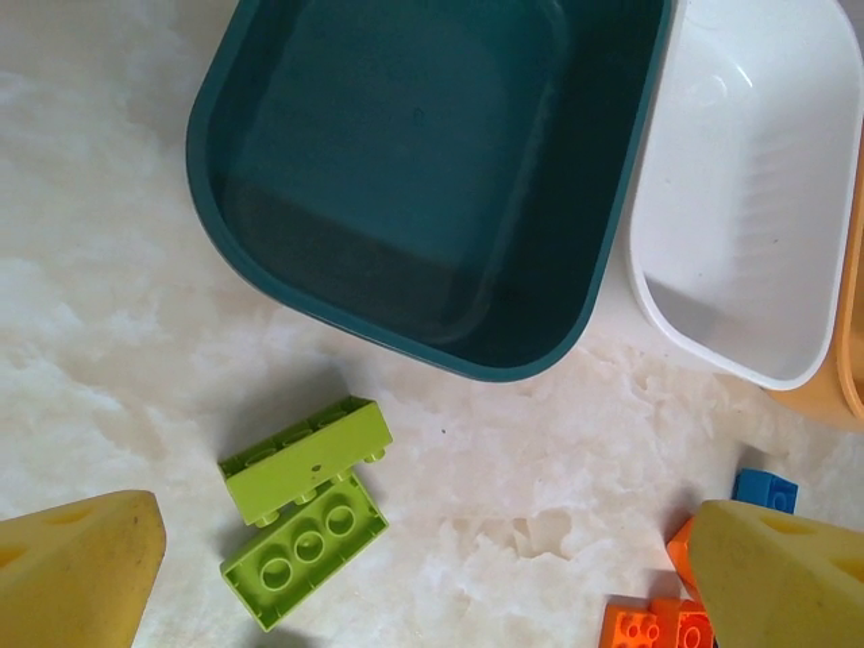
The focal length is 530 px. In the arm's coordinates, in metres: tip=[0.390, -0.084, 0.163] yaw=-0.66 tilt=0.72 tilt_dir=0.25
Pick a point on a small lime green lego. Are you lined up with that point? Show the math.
Small lime green lego: pixel (280, 471)
Going straight down, the gripper lands at: (265, 439)
Offset right in the picture ≈ 0.001 m
Offset up in the picture ≈ -0.009 m
Picture right, in the arm's axes = (cos(yaw), sin(yaw)) = (cos(-0.66), sin(-0.66)) = (0.790, -0.613)
Picture up, in the arm's axes = (-sin(yaw), cos(yaw)) = (0.613, 0.790)
Move = offset right × picture right + offset up × picture up = 0.001 × (0.790, -0.613) + (-0.009) × (0.613, 0.790) = (-0.005, -0.008) m
Goal = tip + move = (0.390, -0.084) + (-0.005, -0.008) = (0.385, -0.092) m
Distance to move = √((-0.005)² + (-0.008)²) = 0.009 m
Lined up (within 0.02 m)? 0.009 < 0.02, so yes
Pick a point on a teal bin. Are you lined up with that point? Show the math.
Teal bin: pixel (409, 165)
Going straight down, the gripper lands at: (265, 439)
Offset right in the picture ≈ 0.065 m
Offset up in the picture ≈ 0.129 m
Picture right, in the arm's axes = (cos(yaw), sin(yaw)) = (cos(-0.66), sin(-0.66)) = (0.790, -0.613)
Picture up, in the arm's axes = (-sin(yaw), cos(yaw)) = (0.613, 0.790)
Move = offset right × picture right + offset up × picture up = 0.065 × (0.790, -0.613) + 0.129 × (0.613, 0.790) = (0.130, 0.062) m
Goal = tip + move = (0.390, -0.084) + (0.130, 0.062) = (0.520, -0.022) m
Distance to move = √(0.130² + 0.062²) = 0.144 m
Lined up (within 0.02 m)? 0.144 ≥ 0.02, so no
